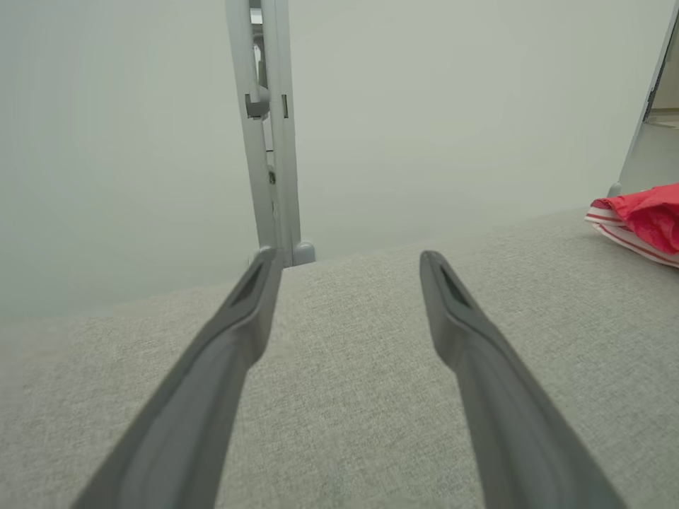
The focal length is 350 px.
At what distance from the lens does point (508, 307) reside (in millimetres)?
269

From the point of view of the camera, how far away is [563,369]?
213 mm

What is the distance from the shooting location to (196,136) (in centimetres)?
51.7

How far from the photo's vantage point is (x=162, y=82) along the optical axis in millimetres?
469

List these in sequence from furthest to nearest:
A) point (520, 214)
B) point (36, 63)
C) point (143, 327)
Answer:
point (520, 214)
point (36, 63)
point (143, 327)

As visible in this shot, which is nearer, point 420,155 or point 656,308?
point 656,308

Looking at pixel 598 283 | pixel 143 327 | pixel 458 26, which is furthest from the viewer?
pixel 458 26

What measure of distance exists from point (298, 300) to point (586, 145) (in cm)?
85.2

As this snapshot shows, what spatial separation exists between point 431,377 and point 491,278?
13.8cm

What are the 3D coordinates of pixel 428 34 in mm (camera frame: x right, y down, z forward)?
(146, -362, 549)

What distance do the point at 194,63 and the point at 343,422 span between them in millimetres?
504

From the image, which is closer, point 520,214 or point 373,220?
point 373,220

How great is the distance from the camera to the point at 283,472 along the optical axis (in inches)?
6.46

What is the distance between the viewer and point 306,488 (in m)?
0.158

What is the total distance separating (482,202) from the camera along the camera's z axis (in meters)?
0.761

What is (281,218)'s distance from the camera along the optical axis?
62.5cm

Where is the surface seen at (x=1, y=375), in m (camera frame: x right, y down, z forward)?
(-0.223, 0.081, 0.220)

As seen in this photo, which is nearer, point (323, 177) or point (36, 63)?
point (36, 63)

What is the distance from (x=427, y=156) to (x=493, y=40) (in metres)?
0.228

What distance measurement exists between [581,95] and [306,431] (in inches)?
34.49

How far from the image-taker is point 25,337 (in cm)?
25.7

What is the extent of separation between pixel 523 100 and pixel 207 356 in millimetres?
794

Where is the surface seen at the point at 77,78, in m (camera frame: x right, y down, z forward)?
(-0.345, -0.231, 0.433)
